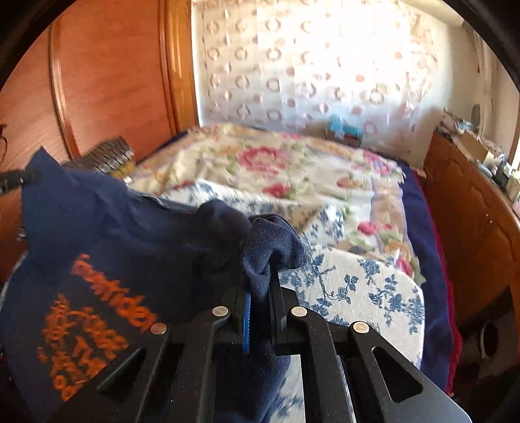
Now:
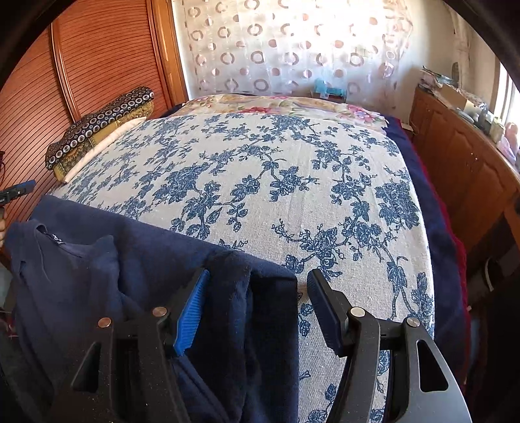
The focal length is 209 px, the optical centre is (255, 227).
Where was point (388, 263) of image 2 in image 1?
out of view
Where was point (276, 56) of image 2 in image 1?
[293, 85]
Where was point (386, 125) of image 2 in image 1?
[402, 180]
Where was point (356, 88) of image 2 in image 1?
[372, 129]
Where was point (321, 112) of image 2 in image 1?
[335, 160]
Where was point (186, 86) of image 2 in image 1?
[197, 106]
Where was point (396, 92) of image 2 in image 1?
[414, 135]
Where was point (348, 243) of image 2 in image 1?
out of view
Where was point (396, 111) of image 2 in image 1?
[411, 155]
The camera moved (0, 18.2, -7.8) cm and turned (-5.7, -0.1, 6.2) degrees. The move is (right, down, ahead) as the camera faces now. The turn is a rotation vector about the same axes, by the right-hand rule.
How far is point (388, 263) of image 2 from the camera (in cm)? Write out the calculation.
Match in image 1: out of view, so can't triangulate
Depth by eye ≈ 13.9 cm
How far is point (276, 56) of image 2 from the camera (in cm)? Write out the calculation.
Match in image 1: (293, 85)
Lens distortion: too large to triangulate
Depth by eye ≈ 150.8 cm
